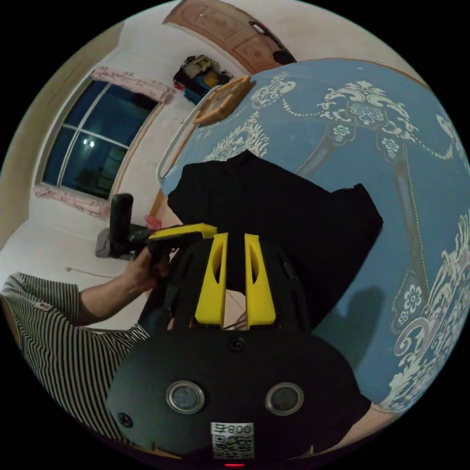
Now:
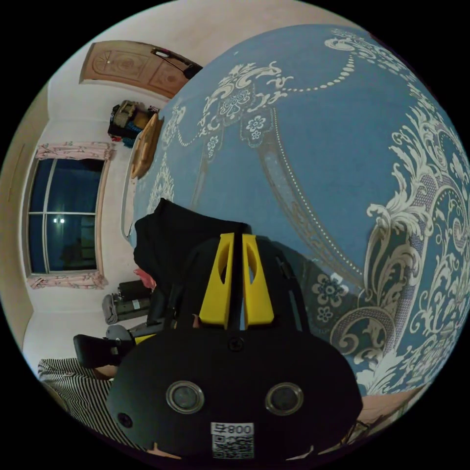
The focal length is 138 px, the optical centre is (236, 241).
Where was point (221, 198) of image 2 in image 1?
[347, 182]
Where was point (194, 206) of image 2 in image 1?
[301, 174]
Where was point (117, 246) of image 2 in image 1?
[137, 187]
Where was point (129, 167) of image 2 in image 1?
[193, 112]
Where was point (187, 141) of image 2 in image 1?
[299, 112]
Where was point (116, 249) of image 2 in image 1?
[135, 190]
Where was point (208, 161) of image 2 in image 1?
[334, 143]
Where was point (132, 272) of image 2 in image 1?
[142, 217]
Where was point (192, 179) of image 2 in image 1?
[305, 149]
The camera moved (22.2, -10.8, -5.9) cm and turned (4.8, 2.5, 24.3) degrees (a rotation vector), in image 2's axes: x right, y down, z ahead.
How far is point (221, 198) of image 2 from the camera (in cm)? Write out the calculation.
Same point in image 1: (347, 182)
Lens distortion: too large to triangulate
Depth by eye ≈ 34.1 cm
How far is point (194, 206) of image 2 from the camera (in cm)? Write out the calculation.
Same point in image 1: (301, 174)
Lens distortion: too large to triangulate
Depth by eye ≈ 43.0 cm
